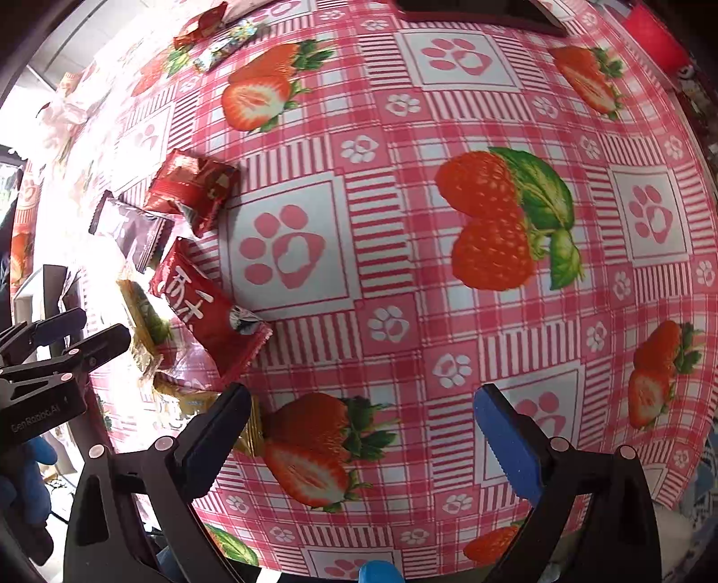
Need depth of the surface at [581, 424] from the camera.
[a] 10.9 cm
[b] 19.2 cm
[a] 10.9 cm
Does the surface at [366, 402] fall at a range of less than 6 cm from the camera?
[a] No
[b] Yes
[a] No
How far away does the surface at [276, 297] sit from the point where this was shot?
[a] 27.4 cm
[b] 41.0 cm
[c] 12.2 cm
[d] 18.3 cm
[c] 12.2 cm
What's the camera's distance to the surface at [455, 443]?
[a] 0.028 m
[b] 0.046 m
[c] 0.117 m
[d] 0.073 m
[c] 0.117 m
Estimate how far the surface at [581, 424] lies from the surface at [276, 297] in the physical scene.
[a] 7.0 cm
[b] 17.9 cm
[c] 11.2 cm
[b] 17.9 cm
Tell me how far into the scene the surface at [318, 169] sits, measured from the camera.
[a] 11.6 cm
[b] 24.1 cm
[a] 11.6 cm
